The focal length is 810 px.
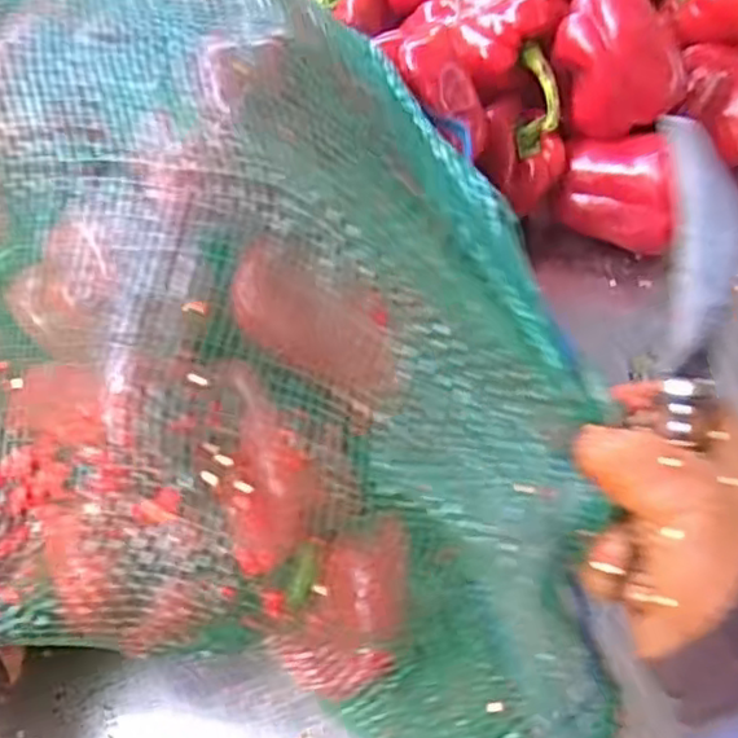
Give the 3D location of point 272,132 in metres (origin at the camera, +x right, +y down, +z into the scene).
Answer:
(-0.043, -0.105, 0.377)

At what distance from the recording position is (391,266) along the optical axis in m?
0.375

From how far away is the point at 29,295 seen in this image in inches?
16.25

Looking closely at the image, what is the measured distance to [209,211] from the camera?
386mm

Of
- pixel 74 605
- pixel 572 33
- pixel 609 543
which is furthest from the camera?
pixel 572 33

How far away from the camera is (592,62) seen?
55.6 centimetres

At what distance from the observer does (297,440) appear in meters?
0.359

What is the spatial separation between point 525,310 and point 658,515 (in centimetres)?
11.3

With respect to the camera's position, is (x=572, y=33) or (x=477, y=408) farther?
(x=572, y=33)

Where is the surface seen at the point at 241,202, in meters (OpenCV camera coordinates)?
(-0.059, -0.076, 0.384)

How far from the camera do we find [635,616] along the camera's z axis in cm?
34.4

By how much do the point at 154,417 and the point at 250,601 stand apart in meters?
0.093

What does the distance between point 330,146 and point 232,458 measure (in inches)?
5.82

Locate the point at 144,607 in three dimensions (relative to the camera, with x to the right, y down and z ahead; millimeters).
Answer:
(-106, 113, 374)

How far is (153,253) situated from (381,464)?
143mm

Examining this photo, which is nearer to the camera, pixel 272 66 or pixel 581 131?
pixel 272 66

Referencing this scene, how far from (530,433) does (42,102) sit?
11.10 inches

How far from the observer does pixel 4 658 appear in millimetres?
446

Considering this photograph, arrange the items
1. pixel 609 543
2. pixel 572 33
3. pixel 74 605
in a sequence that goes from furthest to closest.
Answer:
pixel 572 33 > pixel 74 605 > pixel 609 543

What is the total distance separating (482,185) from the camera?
41.8 centimetres

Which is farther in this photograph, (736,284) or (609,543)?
(736,284)

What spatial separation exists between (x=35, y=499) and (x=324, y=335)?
16.1 cm

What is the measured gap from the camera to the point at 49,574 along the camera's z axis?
382mm
